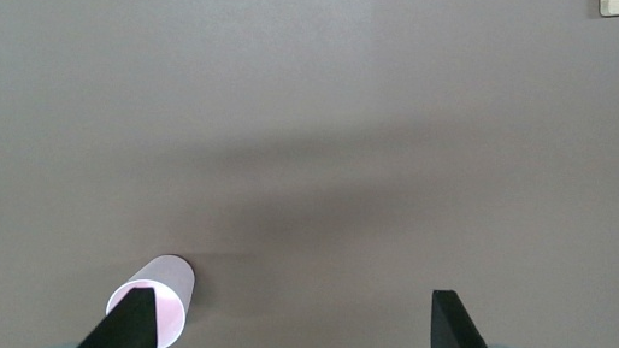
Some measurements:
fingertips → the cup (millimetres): 352
